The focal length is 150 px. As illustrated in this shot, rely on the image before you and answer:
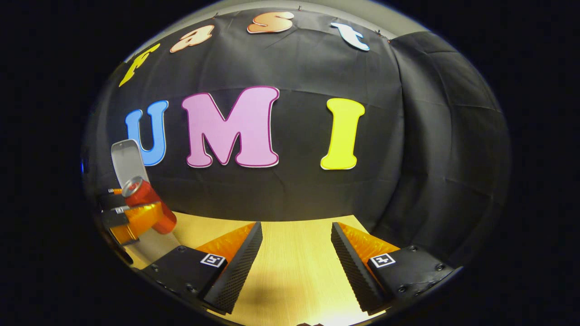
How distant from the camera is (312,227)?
58.6 centimetres

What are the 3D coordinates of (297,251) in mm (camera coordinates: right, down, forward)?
(19, 344, 437)

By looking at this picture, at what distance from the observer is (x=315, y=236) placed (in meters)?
0.52

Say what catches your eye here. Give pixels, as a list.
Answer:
- can [165,222]

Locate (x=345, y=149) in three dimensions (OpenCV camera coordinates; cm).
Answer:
(21.1, -7.7, 53.4)

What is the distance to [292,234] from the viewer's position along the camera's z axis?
0.54 metres

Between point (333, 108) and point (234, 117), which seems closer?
point (234, 117)

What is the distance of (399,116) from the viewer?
1.748ft

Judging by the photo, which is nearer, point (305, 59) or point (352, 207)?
point (305, 59)

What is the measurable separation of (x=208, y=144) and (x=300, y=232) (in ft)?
1.74

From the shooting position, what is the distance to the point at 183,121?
39.4cm

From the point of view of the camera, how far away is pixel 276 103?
1.442 ft

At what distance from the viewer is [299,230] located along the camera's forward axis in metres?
0.57

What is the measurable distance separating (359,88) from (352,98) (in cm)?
7.5

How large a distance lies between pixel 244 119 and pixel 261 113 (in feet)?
0.20

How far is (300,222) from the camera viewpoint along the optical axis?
61.9 cm

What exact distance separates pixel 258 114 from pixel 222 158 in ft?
0.69

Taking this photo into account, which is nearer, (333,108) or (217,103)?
(217,103)
